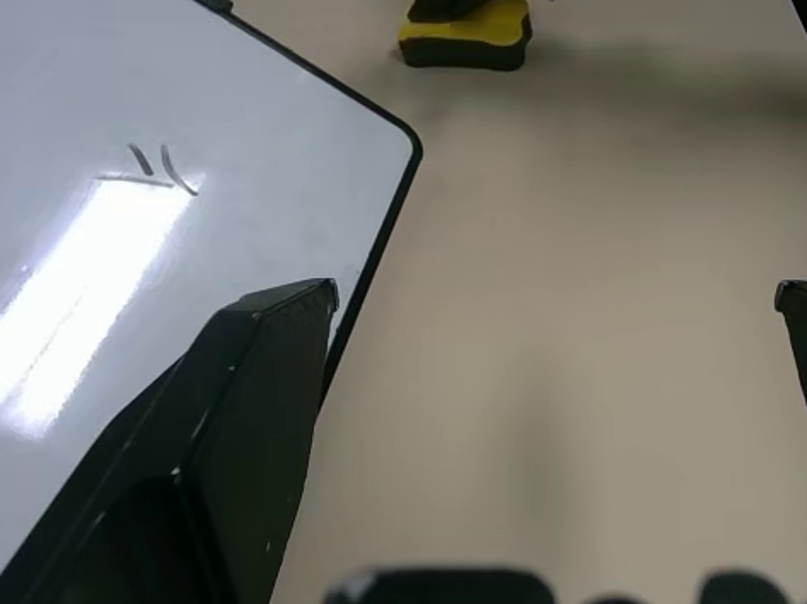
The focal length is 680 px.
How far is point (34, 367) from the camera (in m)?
0.160
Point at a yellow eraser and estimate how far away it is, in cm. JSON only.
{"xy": [464, 31], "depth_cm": 34.4}
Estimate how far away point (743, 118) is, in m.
0.315
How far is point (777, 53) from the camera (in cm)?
35.5
